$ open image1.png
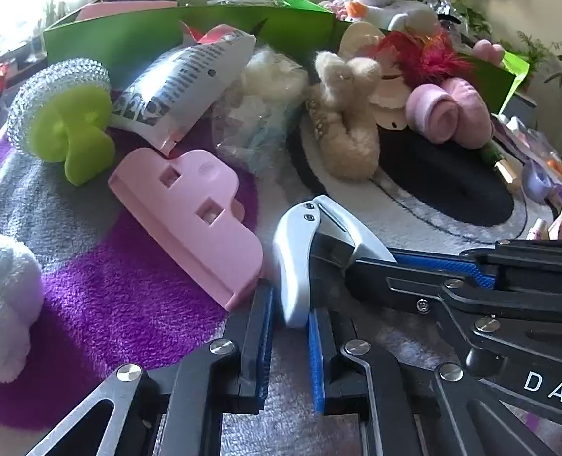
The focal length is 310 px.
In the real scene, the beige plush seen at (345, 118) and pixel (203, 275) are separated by 14 centimetres, point to point.
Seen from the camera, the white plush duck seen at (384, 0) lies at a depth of 27 centimetres.
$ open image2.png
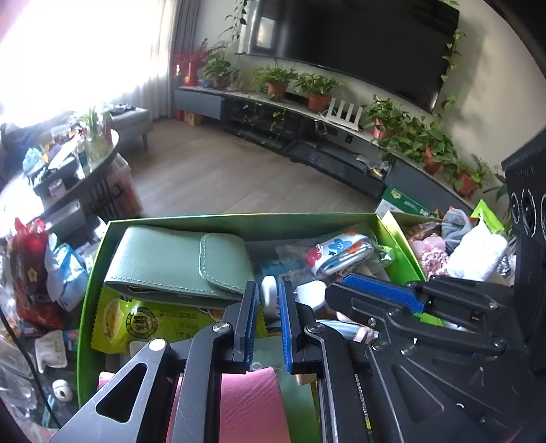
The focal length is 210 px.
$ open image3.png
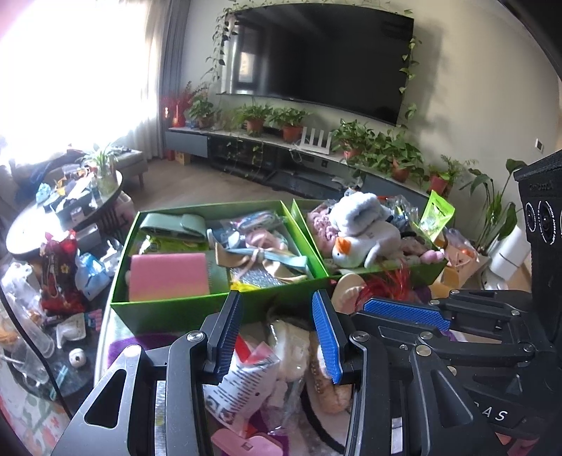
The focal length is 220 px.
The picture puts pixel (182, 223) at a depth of 32 centimetres.
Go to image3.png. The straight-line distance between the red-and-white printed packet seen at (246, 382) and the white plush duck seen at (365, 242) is 25 centimetres.
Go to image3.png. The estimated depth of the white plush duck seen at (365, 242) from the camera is 31 centimetres.
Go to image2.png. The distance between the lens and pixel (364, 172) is 125 centimetres.
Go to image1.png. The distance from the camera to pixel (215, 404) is 6 centimetres.
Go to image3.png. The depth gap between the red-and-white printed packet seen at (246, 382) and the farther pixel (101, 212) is 49 centimetres.
